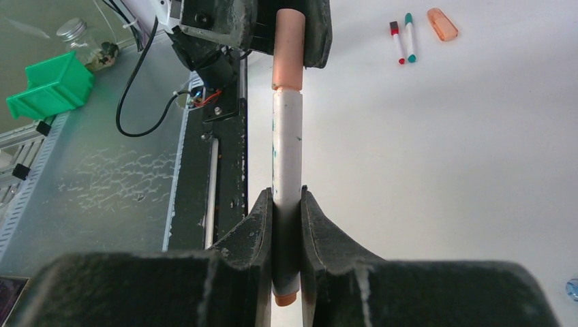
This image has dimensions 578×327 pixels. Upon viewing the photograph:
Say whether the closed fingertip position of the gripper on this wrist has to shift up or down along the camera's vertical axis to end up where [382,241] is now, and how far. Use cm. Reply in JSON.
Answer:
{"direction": "down", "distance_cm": 7.4}

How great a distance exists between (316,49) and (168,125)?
0.522 m

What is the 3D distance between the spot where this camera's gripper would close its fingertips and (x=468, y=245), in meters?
0.264

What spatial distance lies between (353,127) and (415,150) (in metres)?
0.096

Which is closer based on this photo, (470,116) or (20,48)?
(470,116)

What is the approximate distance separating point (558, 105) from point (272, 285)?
44.5 centimetres

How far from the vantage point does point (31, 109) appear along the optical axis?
691 millimetres

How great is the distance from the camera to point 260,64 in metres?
0.594

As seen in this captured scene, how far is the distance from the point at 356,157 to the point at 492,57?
0.260 m

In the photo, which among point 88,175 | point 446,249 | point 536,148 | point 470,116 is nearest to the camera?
point 446,249

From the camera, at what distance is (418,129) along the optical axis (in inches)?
16.09

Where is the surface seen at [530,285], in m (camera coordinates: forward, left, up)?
(0.033, -0.027, -0.014)

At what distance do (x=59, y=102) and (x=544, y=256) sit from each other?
3.050 feet

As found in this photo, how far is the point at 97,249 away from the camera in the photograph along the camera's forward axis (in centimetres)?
45.9

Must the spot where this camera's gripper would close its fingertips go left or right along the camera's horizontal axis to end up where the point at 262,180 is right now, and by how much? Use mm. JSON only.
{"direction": "left", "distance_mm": 41}

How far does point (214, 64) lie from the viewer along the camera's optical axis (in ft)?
1.720

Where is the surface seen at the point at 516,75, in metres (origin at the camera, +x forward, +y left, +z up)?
(0.408, -0.317, 0.123)

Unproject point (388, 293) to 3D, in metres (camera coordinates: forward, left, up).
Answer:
(0.032, -0.011, -0.014)

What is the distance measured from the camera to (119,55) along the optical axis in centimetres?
80.3

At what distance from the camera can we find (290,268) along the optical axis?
0.117 meters

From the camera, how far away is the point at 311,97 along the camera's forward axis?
1.653 feet

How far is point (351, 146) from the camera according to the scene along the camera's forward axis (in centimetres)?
42.7

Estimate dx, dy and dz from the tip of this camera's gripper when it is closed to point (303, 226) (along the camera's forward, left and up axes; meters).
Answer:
(-0.049, -0.006, -0.005)

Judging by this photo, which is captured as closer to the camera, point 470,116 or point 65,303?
point 65,303

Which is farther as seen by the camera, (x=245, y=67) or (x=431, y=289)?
(x=245, y=67)

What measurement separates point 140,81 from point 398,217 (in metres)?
0.647

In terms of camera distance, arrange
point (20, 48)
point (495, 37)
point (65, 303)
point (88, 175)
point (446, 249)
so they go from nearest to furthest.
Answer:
point (65, 303), point (446, 249), point (495, 37), point (88, 175), point (20, 48)
